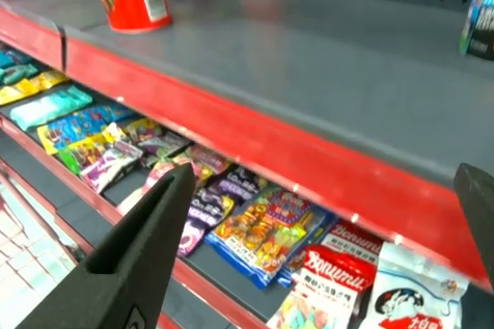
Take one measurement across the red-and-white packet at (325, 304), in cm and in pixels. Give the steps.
Real size ~ 10.2 cm
Edges: (292, 290), (350, 315)
Apparent size = sqrt((350 - 292)**2 + (315 - 290)**2) = 63 px
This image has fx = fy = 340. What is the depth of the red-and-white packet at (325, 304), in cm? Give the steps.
Distance from the camera = focal length * real size / apparent size = 340 * 10.2 / 63 = 55.0 cm
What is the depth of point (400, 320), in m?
0.516
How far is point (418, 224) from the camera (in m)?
0.192
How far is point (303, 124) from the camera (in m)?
0.225
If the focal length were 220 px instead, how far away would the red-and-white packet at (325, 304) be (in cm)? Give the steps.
Distance from the camera = focal length * real size / apparent size = 220 * 10.2 / 63 = 35.6 cm
